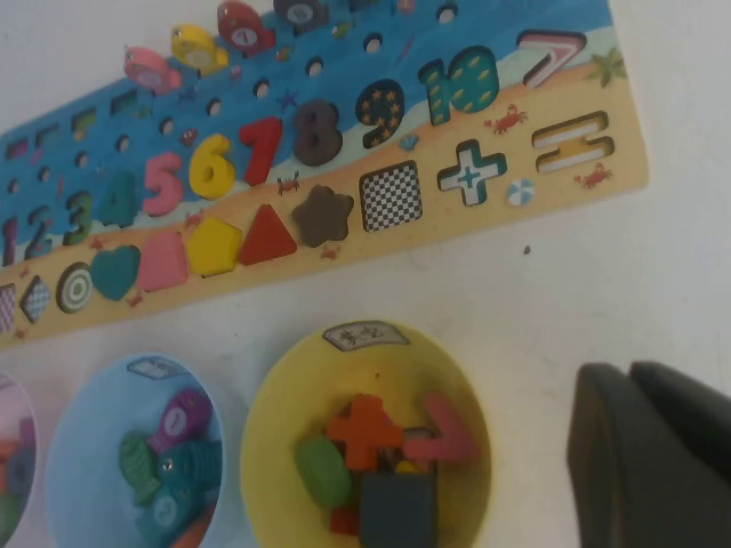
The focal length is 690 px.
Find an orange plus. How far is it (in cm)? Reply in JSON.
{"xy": [367, 430], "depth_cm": 32.0}
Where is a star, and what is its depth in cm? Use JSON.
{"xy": [321, 216], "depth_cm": 38.5}
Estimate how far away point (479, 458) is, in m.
0.302
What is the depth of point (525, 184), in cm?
33.9
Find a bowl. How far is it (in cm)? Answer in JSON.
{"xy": [384, 360], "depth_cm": 33.9}
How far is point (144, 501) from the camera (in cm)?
37.9
